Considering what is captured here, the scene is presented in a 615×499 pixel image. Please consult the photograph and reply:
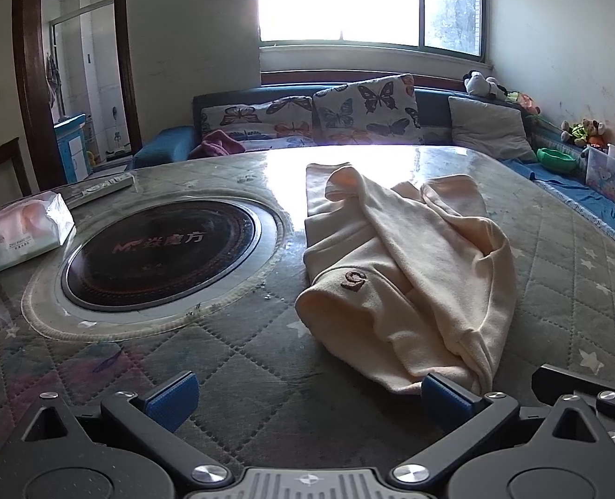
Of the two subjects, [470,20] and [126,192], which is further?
[470,20]

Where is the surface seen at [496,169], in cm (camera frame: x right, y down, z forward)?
(35.4, -16.0, 57.2)

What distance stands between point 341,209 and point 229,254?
11.6 cm

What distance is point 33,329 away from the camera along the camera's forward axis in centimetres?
23.0

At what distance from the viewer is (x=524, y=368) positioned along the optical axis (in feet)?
0.63

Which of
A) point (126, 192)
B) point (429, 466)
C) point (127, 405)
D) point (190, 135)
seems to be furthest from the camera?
point (190, 135)

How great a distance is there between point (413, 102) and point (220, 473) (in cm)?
209.0

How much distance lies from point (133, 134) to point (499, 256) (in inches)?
83.65

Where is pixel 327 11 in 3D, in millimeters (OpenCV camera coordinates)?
(149, -1907, 2258)

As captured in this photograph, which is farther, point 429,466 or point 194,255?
point 194,255

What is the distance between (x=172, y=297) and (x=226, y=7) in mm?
1984

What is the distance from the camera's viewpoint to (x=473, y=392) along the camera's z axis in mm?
164

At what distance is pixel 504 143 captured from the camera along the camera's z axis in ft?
6.05

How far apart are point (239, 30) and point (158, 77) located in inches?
20.81

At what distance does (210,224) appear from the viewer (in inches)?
15.23

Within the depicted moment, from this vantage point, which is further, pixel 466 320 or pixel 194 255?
pixel 194 255

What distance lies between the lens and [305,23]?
2.29 meters

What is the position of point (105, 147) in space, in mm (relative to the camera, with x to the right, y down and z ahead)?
(-2453, -1326, 3583)

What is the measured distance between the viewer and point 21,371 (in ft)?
0.62

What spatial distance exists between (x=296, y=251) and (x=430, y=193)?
17.5cm

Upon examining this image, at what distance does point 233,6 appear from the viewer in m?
1.59

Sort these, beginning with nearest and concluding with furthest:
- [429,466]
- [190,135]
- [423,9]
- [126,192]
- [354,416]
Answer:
[429,466]
[354,416]
[126,192]
[190,135]
[423,9]

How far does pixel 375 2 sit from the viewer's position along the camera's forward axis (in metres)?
2.24
